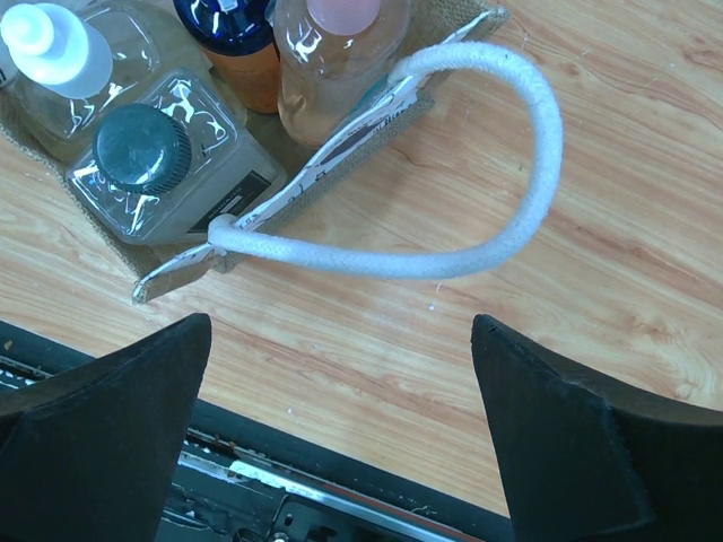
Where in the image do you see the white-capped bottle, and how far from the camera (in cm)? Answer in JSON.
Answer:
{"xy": [53, 45], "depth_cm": 15.9}

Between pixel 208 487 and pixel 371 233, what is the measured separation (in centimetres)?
25.6

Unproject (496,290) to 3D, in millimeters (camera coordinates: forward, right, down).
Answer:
(367, 115, 19)

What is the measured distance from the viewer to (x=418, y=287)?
0.36m

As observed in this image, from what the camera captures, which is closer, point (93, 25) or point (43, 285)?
point (93, 25)

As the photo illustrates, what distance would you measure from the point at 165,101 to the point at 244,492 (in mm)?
324

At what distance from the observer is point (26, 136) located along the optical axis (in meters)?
0.19

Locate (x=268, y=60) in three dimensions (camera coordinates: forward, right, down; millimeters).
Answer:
(236, -49, -112)

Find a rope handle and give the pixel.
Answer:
[540,113]

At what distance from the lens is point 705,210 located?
369 millimetres

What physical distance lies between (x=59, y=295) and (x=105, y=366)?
31.5 centimetres

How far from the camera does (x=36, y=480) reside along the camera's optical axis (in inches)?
2.75

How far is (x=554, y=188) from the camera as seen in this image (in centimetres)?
15.4

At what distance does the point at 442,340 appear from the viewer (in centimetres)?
36.9

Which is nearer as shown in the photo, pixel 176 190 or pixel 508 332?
pixel 508 332

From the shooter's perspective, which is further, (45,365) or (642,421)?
(45,365)

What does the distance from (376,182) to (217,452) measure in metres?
0.26

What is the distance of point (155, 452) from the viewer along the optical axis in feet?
0.36

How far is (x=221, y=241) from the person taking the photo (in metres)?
0.19
